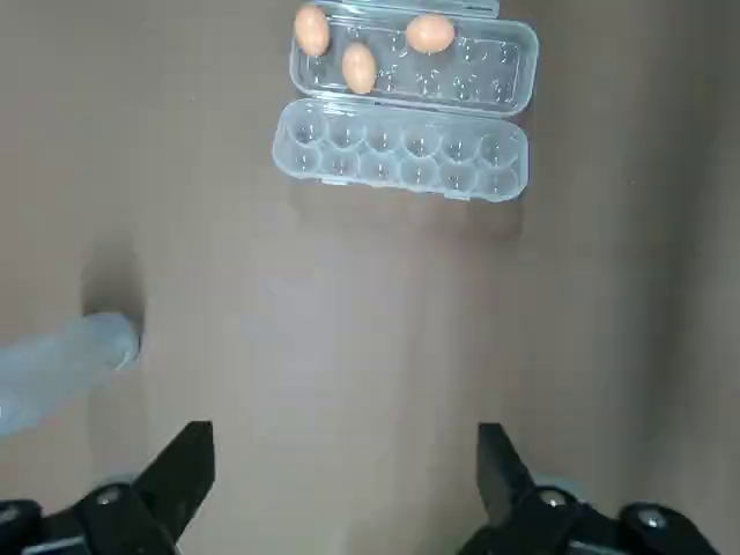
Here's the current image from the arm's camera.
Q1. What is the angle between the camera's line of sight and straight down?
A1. 8°

